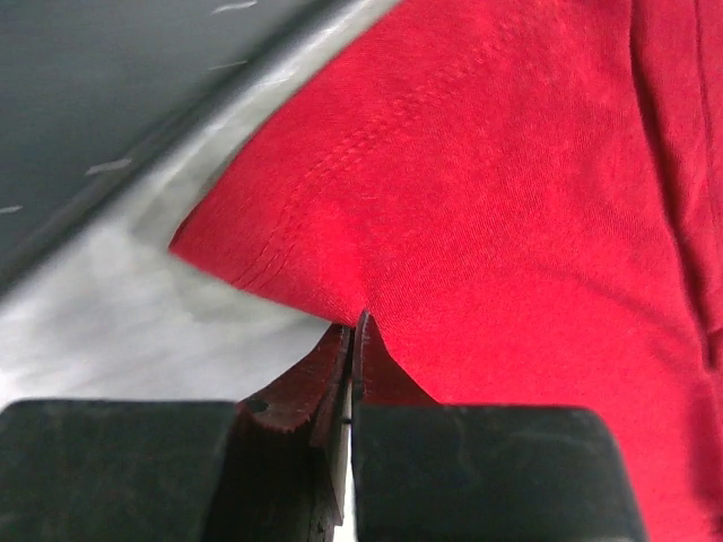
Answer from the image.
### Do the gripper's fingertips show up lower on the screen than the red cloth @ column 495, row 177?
yes

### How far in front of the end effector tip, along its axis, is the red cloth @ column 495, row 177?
0.034 metres

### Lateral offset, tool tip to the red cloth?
right by 0.045 metres

